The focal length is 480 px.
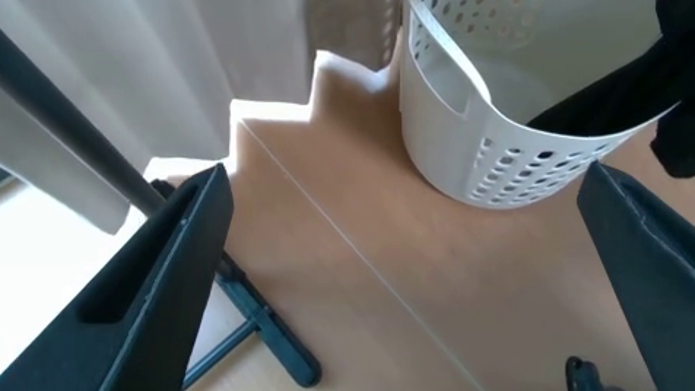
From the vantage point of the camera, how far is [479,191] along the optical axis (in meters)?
0.725

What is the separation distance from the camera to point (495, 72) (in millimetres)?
907

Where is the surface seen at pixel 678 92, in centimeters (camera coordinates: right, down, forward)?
(36.7, -11.5, 51.0)

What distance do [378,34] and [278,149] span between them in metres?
0.268

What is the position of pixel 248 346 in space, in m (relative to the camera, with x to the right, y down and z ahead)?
(-0.151, 0.230, 0.733)

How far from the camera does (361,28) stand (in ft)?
2.661

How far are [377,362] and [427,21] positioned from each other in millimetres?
505

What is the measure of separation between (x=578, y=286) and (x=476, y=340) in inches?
7.88

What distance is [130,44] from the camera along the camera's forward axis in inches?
20.83

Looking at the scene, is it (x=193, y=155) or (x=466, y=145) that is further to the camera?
(x=193, y=155)

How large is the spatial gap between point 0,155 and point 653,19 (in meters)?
0.859

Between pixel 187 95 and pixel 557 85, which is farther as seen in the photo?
pixel 557 85

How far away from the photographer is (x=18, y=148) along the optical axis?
1.736ft

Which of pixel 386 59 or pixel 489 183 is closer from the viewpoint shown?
pixel 489 183

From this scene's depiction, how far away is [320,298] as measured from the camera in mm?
764

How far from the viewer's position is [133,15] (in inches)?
19.41

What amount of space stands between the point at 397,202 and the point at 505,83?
1.049 feet

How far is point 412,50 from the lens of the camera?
1.851ft

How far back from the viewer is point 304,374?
68.9cm

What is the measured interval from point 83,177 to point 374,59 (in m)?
0.508

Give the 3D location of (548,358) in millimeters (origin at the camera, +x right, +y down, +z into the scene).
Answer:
(313, 255, 729)
